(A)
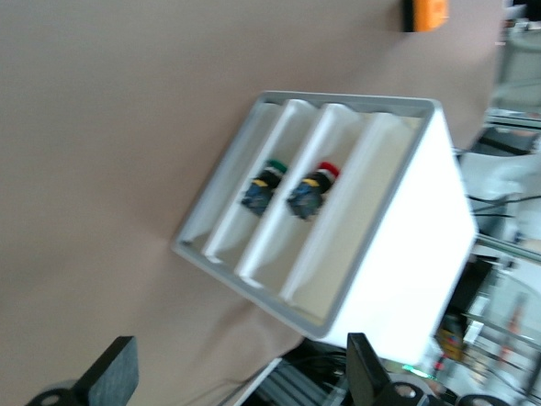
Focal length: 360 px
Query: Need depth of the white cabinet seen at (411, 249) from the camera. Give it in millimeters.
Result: 423 mm.
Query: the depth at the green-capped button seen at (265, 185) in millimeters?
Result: 481 mm.
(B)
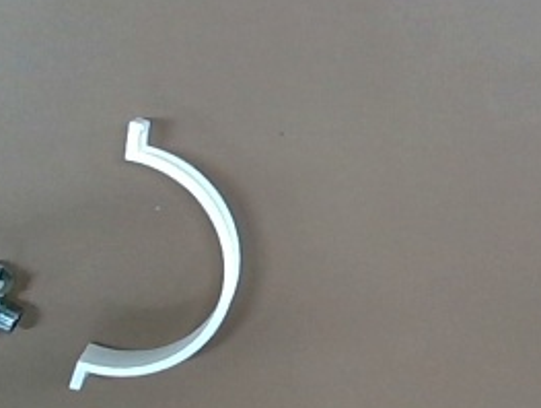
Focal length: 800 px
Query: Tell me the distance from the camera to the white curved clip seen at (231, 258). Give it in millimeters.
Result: 550 mm.
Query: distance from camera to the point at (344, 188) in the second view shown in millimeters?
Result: 543 mm.
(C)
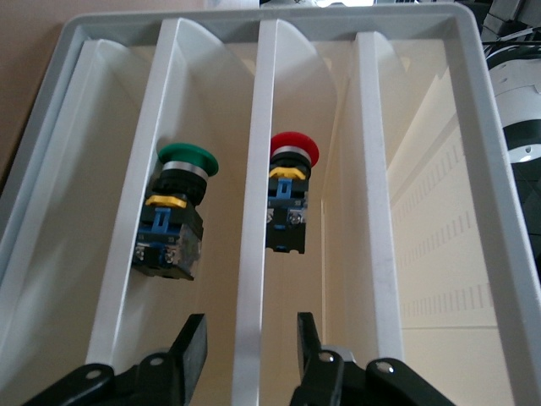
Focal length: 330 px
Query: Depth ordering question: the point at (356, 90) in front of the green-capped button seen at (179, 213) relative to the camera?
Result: No.
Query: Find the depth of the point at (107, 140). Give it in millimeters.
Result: 254 mm.
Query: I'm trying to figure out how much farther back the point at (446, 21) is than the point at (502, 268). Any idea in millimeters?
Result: 58 mm.
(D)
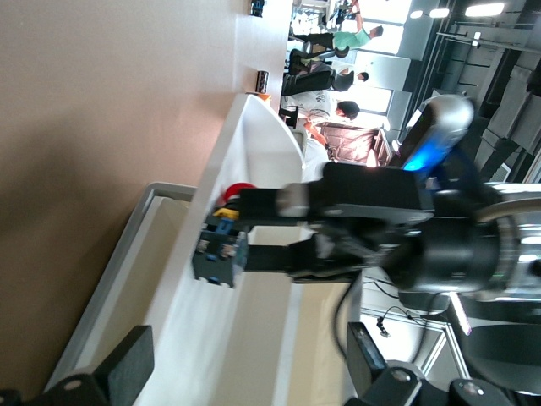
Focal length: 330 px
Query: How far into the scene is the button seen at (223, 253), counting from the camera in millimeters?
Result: 226 mm.
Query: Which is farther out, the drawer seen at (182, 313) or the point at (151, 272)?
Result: The point at (151, 272).
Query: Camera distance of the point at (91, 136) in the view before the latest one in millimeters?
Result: 234 mm.
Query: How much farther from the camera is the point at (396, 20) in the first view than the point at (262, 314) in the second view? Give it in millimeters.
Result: 214 mm.
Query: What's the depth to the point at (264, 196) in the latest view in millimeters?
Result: 246 mm.
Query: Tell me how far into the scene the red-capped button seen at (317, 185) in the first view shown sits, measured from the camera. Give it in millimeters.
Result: 452 mm.
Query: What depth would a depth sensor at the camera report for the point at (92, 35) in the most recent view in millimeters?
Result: 291 mm.
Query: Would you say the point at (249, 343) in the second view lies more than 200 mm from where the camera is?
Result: Yes.
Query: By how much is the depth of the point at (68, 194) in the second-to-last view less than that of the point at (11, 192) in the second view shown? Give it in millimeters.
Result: 356 mm.
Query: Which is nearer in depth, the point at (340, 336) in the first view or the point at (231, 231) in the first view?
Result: The point at (340, 336) in the first view.
